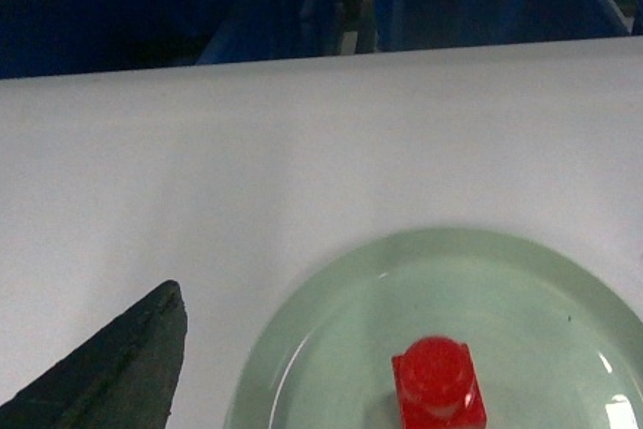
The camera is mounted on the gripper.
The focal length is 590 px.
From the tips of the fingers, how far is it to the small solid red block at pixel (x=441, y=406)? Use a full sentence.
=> From the end effector fingertips to the small solid red block at pixel (x=441, y=406) it is 4.6 inches.
